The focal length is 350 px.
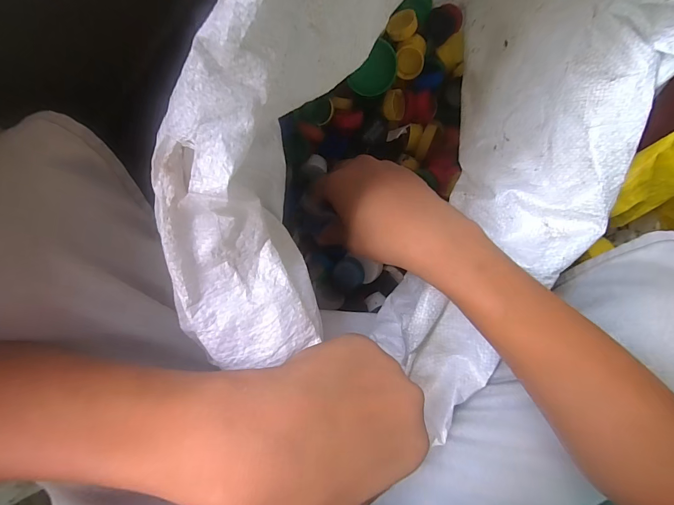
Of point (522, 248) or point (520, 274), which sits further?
point (522, 248)

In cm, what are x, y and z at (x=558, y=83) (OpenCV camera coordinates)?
(15.6, -11.9, 24.9)

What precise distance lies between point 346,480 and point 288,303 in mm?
86

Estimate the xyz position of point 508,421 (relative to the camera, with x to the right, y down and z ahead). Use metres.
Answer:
(0.132, 0.129, 0.270)

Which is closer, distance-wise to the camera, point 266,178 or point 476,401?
point 266,178

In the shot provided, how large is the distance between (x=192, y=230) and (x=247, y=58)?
0.261 feet

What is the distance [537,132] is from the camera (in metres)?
0.270

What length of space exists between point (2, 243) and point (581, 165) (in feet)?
1.182

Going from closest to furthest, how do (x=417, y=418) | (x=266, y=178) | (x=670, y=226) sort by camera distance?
(x=417, y=418) → (x=266, y=178) → (x=670, y=226)

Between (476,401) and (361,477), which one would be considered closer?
(361,477)

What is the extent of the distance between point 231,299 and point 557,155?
0.244 m

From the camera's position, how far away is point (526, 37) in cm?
27.6

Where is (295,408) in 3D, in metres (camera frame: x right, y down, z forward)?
(-0.017, 0.064, 0.144)

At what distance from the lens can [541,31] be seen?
264mm

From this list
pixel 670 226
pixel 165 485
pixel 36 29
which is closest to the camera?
pixel 165 485

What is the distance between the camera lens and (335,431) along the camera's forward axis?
147mm

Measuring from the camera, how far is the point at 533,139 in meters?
0.273

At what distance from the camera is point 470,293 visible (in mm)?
217

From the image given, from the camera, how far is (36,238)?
0.204 metres

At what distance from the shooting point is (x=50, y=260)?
20.4cm

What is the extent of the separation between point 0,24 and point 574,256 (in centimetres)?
54.4

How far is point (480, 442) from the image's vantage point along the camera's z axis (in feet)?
0.891

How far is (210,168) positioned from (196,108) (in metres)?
0.022
